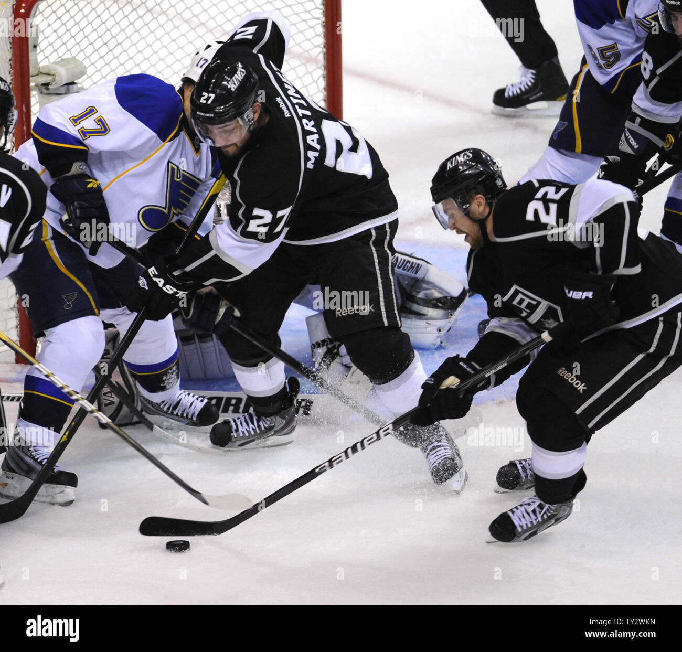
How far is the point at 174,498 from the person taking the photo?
5.44m

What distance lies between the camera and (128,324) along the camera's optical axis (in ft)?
19.7

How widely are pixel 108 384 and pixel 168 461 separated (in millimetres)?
330

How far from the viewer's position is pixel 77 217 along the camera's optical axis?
17.1 feet

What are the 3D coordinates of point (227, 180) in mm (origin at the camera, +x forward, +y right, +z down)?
(5156, -290, -373)

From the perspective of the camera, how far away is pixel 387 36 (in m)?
13.0

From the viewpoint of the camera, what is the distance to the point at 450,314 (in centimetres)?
711

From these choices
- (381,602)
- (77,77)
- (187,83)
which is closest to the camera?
(381,602)

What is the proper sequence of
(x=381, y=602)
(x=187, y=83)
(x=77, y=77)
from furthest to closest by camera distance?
(x=77, y=77), (x=187, y=83), (x=381, y=602)

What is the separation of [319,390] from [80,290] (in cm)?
145

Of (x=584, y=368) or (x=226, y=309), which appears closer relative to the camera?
(x=584, y=368)

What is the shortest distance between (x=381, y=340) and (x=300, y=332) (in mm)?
2420

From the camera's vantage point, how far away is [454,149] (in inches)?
398

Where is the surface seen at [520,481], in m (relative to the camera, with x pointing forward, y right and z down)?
(5.29, 0.47, 0.41)

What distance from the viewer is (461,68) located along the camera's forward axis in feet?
39.3

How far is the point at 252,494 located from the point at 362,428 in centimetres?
77

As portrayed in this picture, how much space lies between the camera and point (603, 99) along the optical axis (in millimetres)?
6324

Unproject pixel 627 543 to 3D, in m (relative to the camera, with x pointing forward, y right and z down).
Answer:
(4.73, 0.67, 0.51)

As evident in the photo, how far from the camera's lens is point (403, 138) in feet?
34.8

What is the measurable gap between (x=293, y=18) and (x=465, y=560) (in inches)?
127

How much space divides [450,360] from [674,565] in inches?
30.4

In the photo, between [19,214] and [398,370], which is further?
[398,370]

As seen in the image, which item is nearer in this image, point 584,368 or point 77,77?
point 584,368
